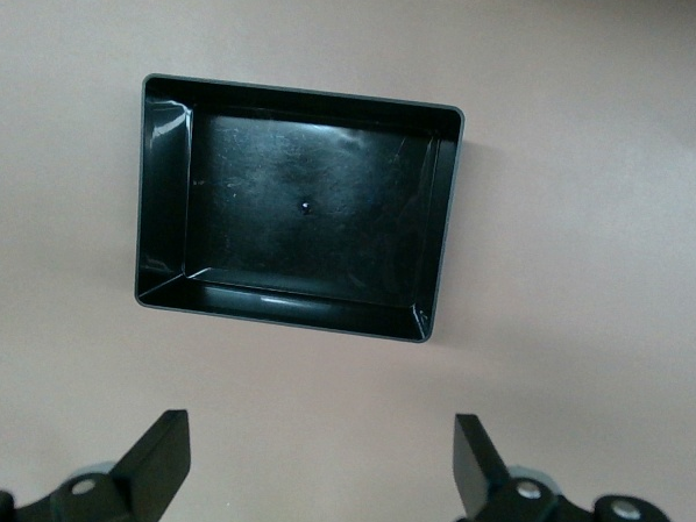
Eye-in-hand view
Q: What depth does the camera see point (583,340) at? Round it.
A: Approximately 0.56m.
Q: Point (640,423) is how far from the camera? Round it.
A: Around 0.57m.
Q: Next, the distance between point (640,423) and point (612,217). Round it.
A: Looks like 0.27m.
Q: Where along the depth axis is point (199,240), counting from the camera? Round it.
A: I'd say 0.57m.
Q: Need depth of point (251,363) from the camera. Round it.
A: The depth is 0.60m.
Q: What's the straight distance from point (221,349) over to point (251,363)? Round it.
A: Just about 0.04m.
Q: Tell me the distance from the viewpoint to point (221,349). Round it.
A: Somewhere near 0.60m.
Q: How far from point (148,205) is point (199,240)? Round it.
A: They're about 0.09m apart.
